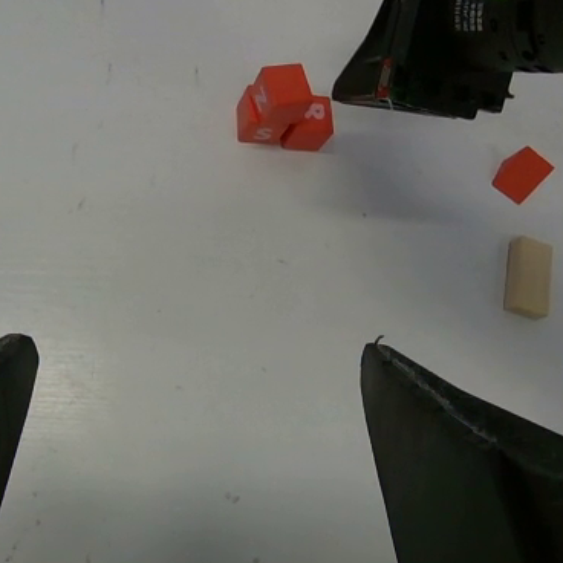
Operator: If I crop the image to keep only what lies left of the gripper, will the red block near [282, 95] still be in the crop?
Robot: No
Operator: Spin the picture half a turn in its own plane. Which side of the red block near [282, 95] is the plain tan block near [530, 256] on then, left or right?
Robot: Left
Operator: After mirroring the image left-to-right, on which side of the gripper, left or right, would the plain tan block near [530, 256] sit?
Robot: Left
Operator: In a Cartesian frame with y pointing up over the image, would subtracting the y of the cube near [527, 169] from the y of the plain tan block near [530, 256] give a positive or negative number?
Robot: Negative
